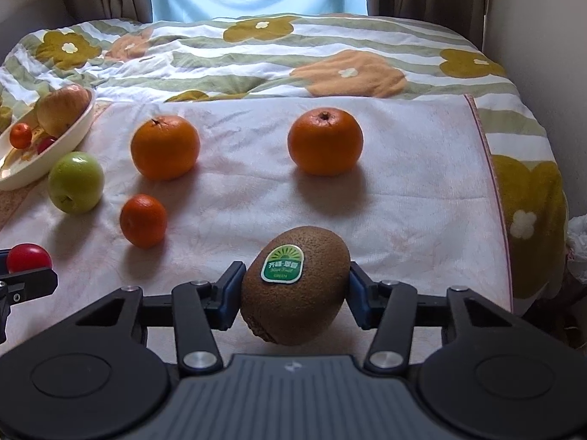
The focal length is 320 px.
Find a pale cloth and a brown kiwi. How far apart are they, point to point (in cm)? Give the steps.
Pale cloth: pixel (416, 214), depth ≈ 20.6 cm
Brown kiwi: pixel (291, 314), depth ≈ 11.0 cm
Difference across the image ≈ 9.1 cm
Depth difference = 20.6 - 11.0 = 9.6 cm
Straight-line distance = √(difference across the image² + depth difference²) = √(9.1² + 9.6²) = 13.2 cm
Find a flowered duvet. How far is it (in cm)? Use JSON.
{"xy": [289, 55], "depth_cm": 84.4}
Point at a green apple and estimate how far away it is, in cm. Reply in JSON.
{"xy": [76, 178], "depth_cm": 21.3}
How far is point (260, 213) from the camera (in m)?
0.224
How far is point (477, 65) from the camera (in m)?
0.726
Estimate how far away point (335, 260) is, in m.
0.123
